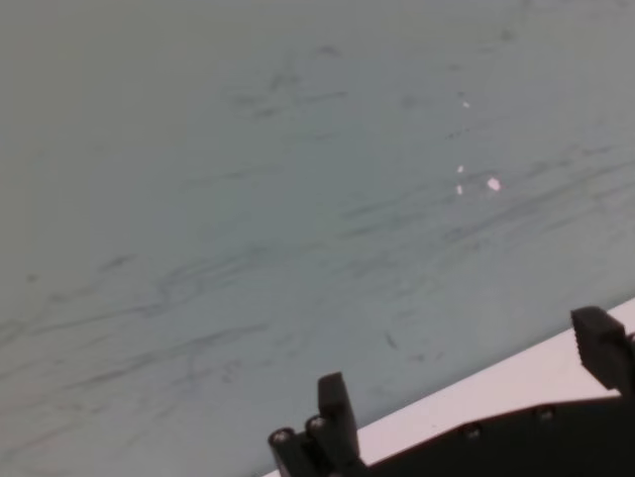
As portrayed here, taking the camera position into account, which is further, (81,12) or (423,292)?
(423,292)

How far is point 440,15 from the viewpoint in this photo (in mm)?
393

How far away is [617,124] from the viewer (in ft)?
1.47

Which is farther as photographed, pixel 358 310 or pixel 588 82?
pixel 588 82

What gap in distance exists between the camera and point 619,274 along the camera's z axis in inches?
18.40

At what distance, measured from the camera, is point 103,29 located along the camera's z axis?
0.33 metres

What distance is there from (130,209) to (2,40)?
107 mm

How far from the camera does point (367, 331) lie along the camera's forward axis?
0.41 m

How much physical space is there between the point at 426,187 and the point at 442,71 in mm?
76

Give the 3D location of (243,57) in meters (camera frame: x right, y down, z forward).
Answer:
(-0.043, -0.106, 0.359)

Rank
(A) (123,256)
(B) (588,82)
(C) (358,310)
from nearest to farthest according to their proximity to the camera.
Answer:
(A) (123,256)
(C) (358,310)
(B) (588,82)

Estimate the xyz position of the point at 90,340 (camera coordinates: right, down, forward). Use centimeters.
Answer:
(-13.2, 5.9, 35.6)

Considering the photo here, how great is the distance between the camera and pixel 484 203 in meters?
0.42

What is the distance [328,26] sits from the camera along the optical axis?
372 millimetres

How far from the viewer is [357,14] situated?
14.82 inches

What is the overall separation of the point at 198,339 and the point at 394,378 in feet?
0.46

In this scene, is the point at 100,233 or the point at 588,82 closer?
the point at 100,233

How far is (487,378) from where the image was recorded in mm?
424

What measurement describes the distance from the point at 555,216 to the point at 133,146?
29.5 centimetres

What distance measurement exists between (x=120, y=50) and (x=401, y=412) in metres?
0.29

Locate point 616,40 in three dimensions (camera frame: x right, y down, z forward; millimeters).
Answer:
(213, -140, 437)

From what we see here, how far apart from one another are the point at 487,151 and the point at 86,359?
0.29 meters

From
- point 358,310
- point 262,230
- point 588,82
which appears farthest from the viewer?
point 588,82
